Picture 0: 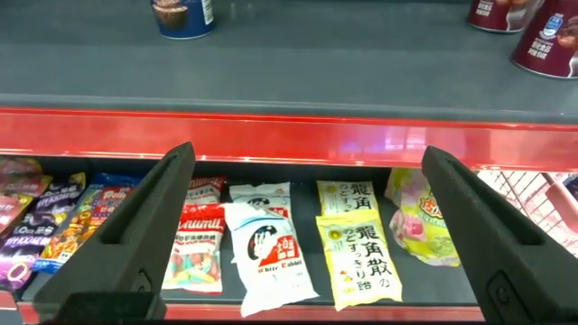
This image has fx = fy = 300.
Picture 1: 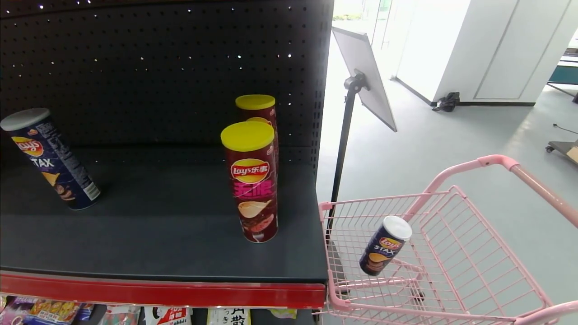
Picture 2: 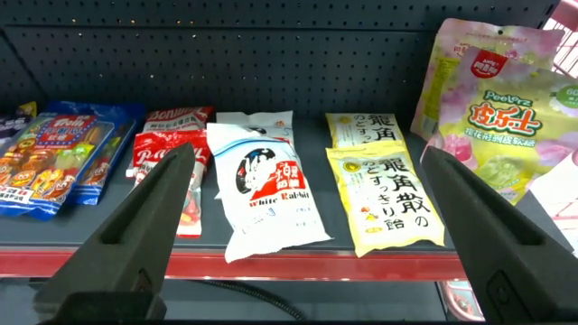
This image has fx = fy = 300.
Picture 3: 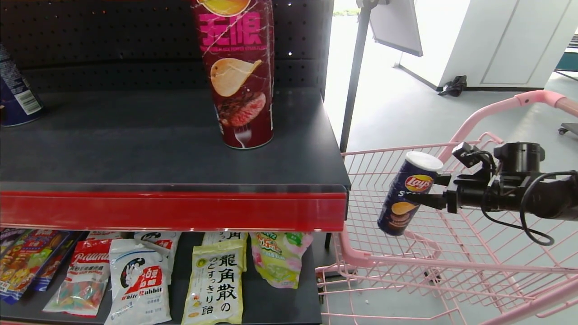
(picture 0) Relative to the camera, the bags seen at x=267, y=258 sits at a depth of 478mm.
